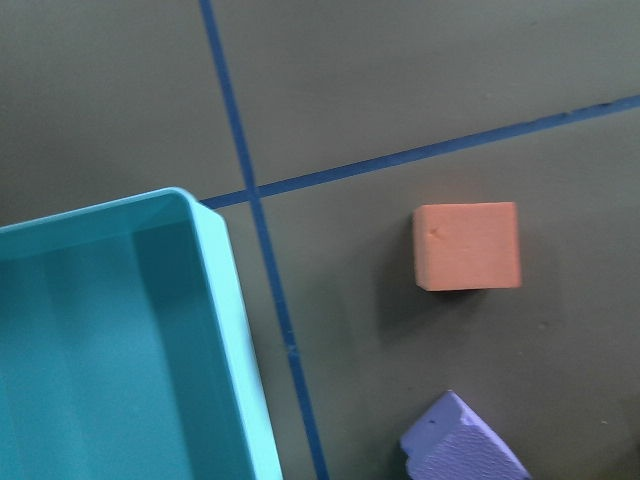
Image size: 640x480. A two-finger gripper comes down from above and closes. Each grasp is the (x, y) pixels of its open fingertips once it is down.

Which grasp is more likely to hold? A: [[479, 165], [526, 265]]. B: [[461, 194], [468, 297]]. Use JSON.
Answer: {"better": "B", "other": "slips"}

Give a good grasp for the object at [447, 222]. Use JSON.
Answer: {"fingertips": [[455, 302], [468, 190]]}

